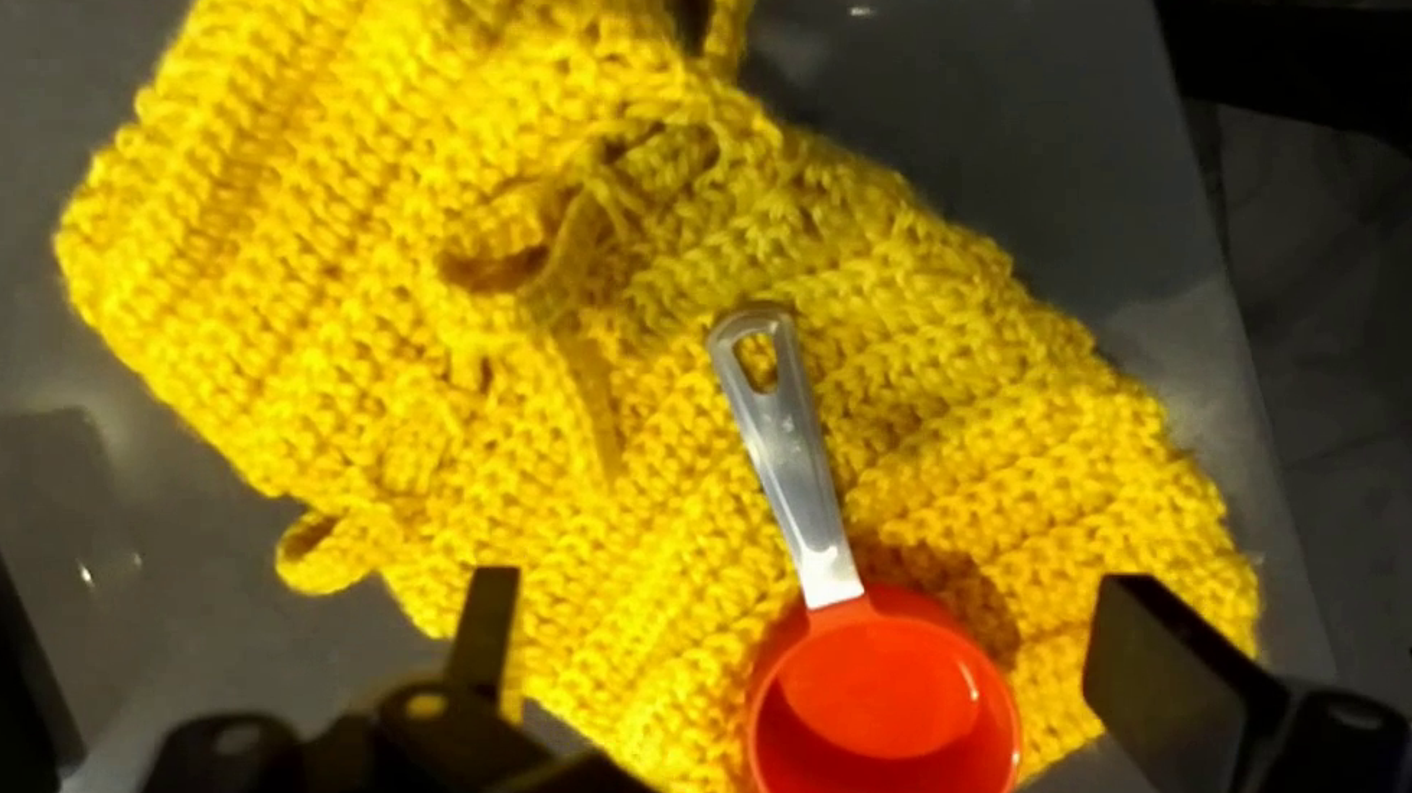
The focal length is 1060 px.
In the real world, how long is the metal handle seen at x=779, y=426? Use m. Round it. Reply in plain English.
Along its longest axis, the metal handle seen at x=779, y=426 measures 0.07 meters.
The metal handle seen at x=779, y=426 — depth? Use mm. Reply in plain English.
The metal handle seen at x=779, y=426 lies at roughly 242 millimeters from the camera.
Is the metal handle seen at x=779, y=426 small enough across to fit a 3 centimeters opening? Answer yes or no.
Yes
